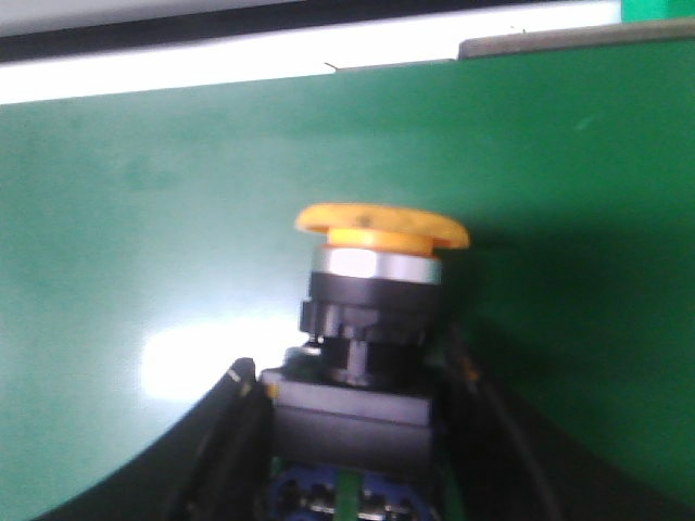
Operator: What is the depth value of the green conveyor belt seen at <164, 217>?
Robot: The depth is 14.6 cm.
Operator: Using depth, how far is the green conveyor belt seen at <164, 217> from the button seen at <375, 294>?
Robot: They're about 7.5 cm apart.
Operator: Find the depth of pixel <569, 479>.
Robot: Depth: 6.9 cm.
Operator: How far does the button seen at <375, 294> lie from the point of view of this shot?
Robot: 9.7 cm or so.
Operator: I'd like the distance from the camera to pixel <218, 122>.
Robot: The camera is 14.7 cm from pixel <218, 122>.
